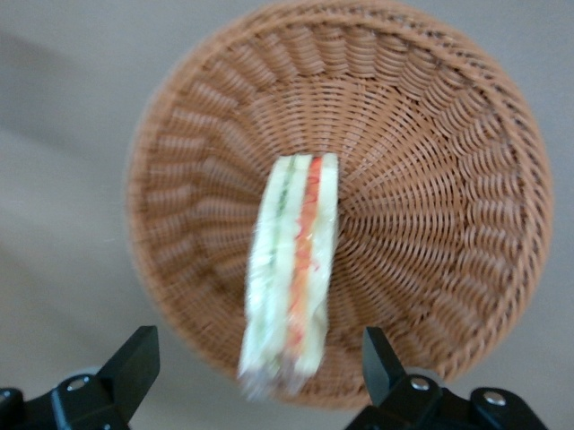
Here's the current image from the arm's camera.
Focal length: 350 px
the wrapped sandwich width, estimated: 2.0 inches.
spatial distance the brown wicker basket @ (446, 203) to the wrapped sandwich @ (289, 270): 5.5 inches.
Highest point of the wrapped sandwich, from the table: 4.9 inches.
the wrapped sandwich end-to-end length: 6.2 inches.
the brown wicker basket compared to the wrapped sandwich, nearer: The wrapped sandwich.
